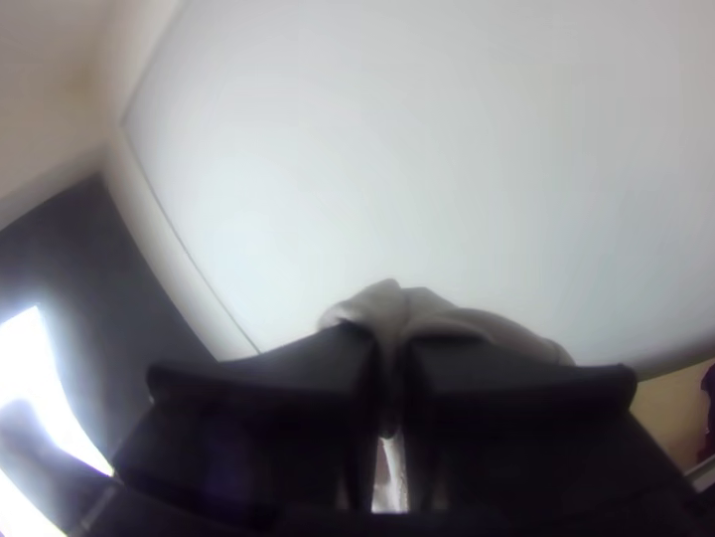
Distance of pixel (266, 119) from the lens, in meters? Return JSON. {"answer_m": 0.707}
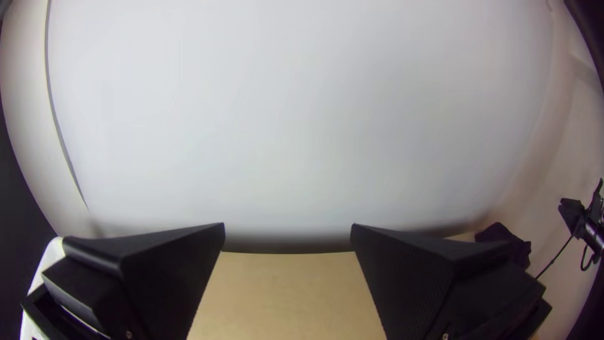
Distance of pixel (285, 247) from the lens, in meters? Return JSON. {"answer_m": 0.668}
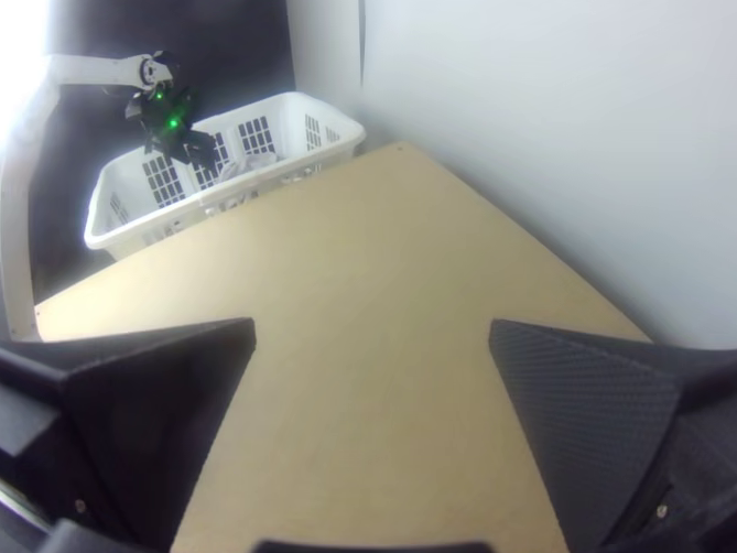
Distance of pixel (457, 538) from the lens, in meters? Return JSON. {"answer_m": 0.287}
